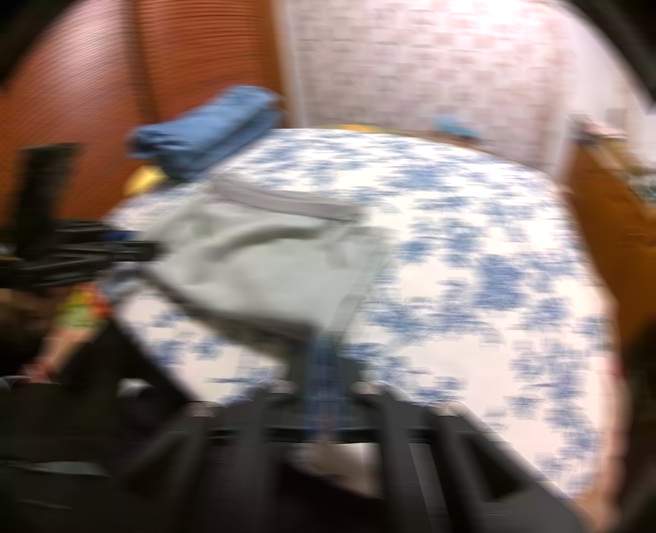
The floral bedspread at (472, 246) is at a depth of 8 inches.
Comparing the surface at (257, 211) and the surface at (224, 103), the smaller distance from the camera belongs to the surface at (257, 211).
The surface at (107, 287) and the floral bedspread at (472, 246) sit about 14 inches from each other.
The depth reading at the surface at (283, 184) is 12 inches.
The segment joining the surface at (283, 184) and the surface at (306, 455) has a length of 11 inches.
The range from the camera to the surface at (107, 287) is 8 inches.
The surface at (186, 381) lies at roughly 5 inches from the camera.
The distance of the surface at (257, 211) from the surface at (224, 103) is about 15 inches.
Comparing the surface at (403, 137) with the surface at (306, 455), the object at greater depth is the surface at (403, 137).
